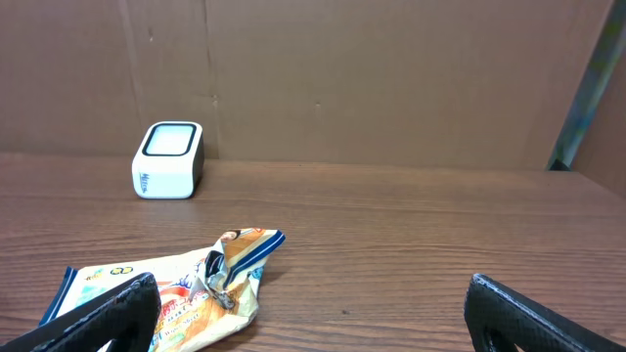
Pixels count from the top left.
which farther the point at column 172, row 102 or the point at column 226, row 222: the point at column 172, row 102
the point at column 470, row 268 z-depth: 37.2 centimeters
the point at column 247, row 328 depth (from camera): 29.1 centimeters
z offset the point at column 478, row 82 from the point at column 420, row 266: 20.1 centimeters
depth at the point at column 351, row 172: 60.3 centimeters
